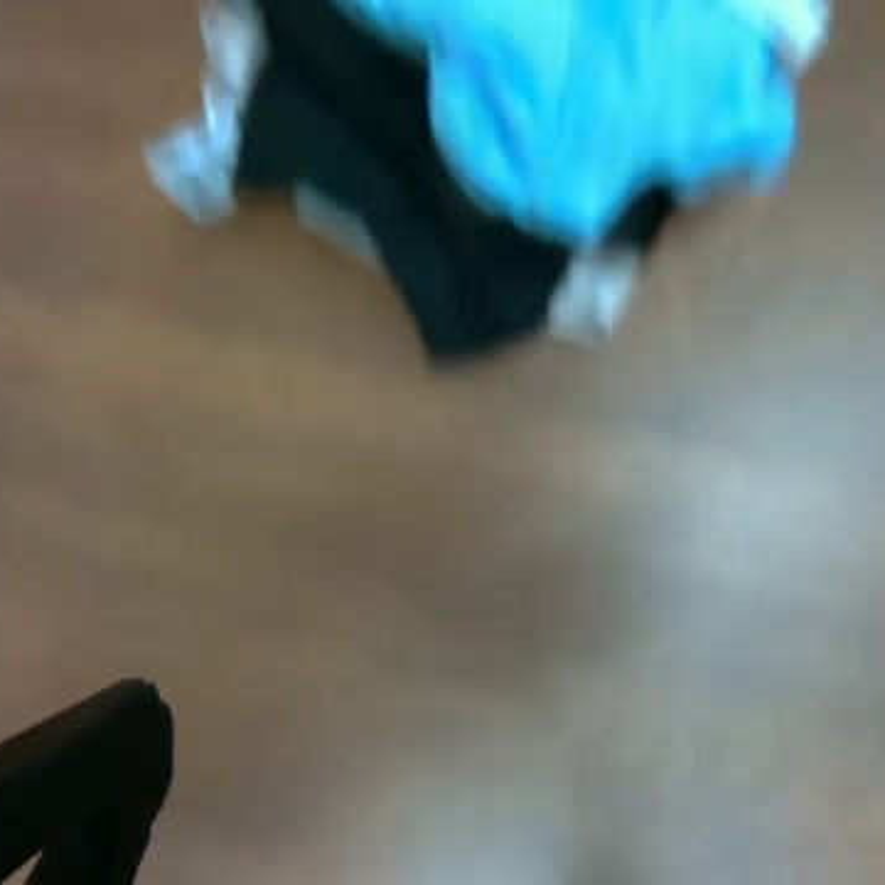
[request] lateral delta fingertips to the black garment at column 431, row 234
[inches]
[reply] Just about 2.3 in left.
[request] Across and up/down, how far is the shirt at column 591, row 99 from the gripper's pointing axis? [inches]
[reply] It's 0.6 in right and 2.2 in up.
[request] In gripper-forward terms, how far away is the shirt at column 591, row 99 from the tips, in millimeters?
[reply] Around 291 mm to go.
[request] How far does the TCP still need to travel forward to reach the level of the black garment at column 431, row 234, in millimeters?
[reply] About 307 mm along the axis.
